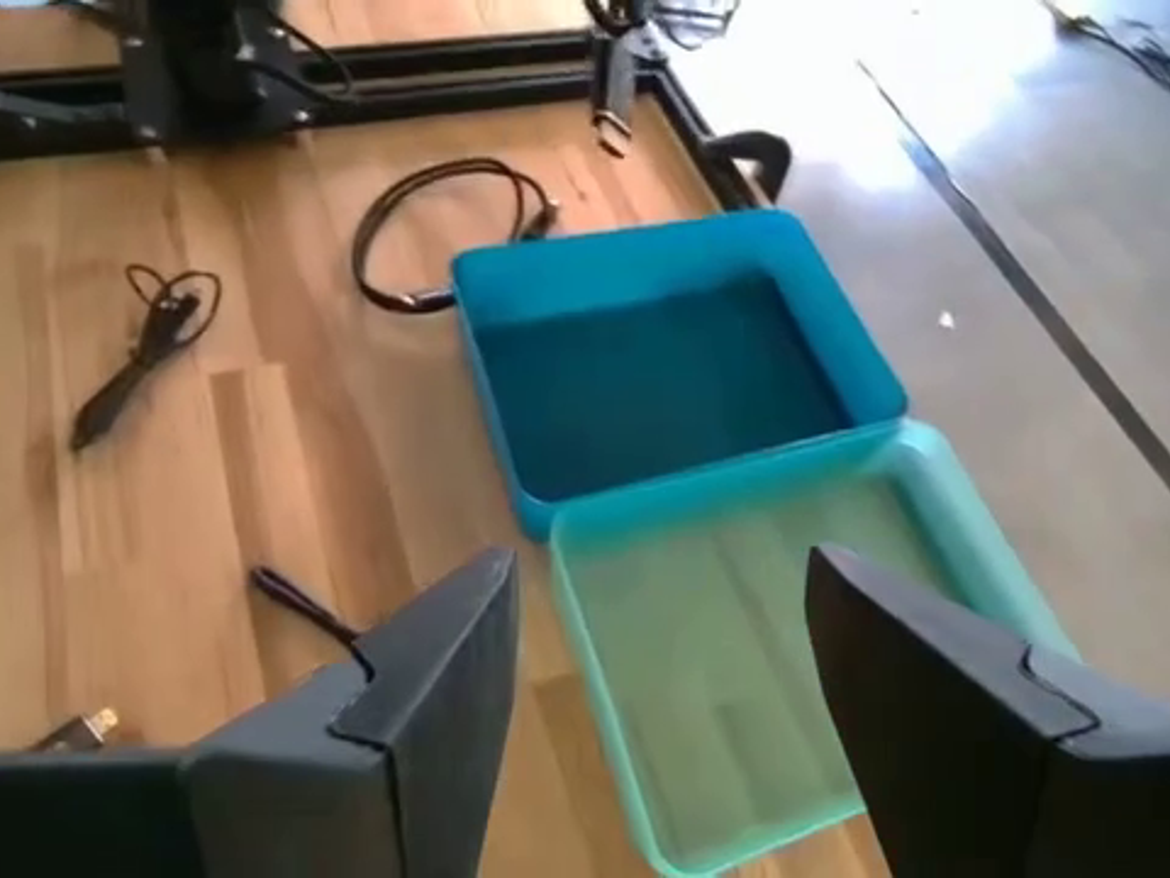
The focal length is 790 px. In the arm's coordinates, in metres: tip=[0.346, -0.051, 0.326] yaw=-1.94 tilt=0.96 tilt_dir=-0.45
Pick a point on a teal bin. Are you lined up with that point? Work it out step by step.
Teal bin: at (678, 549)
Where the gripper would land if lowered straight down: (543, 858)
Offset right in the image ≈ 0.077 m
Offset up in the image ≈ 0.171 m
Image right, in the arm's axes = (cos(yaw), sin(yaw)) = (cos(-1.94), sin(-1.94)) = (-0.361, -0.933)
Image up, in the arm's axes = (-sin(yaw), cos(yaw)) = (0.933, -0.361)
Move = offset right × image right + offset up × image up = 0.077 × (-0.361, -0.933) + 0.171 × (0.933, -0.361) = (0.132, -0.134) m
New position = tip + move = (0.346, -0.051) + (0.132, -0.134) = (0.478, -0.185) m
Distance to move = √(0.132² + (-0.134)²) = 0.188 m
Lined up (within 0.02 m)? 0.188 ≥ 0.02, so no
